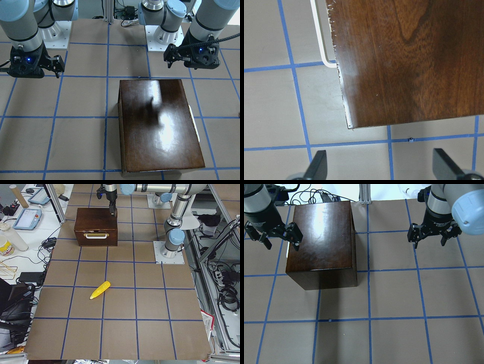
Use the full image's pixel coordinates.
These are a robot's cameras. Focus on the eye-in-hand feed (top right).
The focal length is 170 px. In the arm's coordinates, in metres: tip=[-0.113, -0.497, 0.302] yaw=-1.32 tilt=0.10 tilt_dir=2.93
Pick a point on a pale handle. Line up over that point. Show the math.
Pale handle: pixel (319, 37)
Going straight down, the gripper lands at: (376, 115)
Offset right in the picture: about -0.096 m
Offset up in the picture: about 0.121 m
Picture right, in the arm's axes = (cos(yaw), sin(yaw)) = (cos(-1.32), sin(-1.32)) = (0.248, -0.969)
Picture up, in the arm's axes = (-sin(yaw), cos(yaw)) = (0.969, 0.248)
Move = offset right * picture right + offset up * picture up = -0.096 * (0.248, -0.969) + 0.121 * (0.969, 0.248) = (0.093, 0.123) m
New position = tip + move = (-0.113, -0.497) + (0.093, 0.123) = (-0.020, -0.374) m
Distance to move = sqrt(0.093^2 + 0.123^2) = 0.154 m
Lined up before moving (within 0.02 m)? 0.154 >= 0.02, so no
